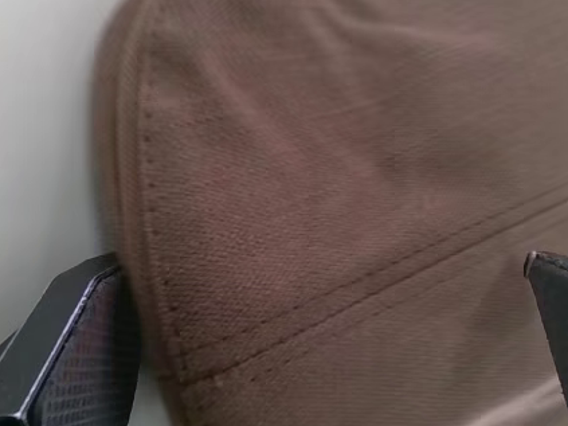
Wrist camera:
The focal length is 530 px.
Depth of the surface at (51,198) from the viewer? 9.4 cm, roughly.
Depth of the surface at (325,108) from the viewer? 9.9 cm, roughly.
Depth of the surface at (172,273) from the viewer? 7.8 cm, roughly.
